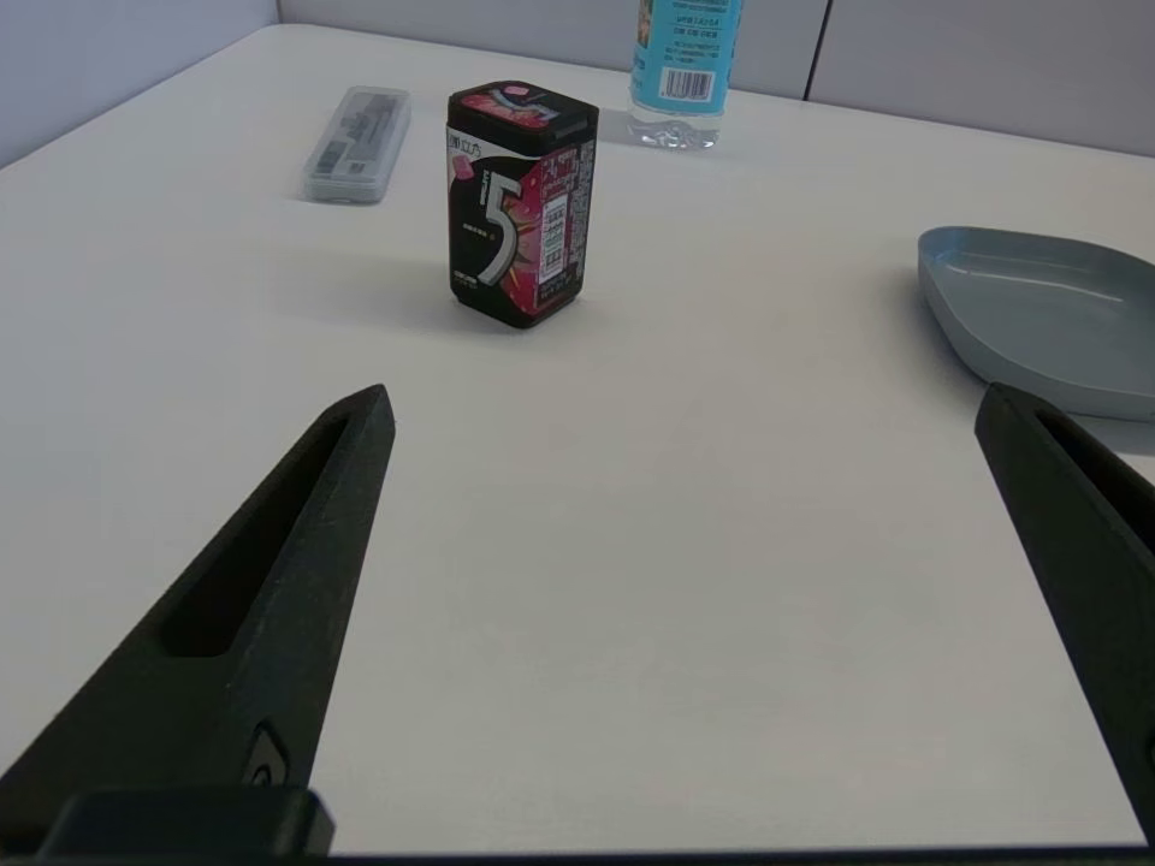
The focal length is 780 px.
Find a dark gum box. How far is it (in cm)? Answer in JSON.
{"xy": [520, 201], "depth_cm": 27.3}
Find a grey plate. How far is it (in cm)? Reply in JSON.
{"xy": [1089, 326], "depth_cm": 36.8}
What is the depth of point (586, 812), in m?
0.172
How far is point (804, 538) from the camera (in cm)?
24.4
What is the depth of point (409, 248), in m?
0.349
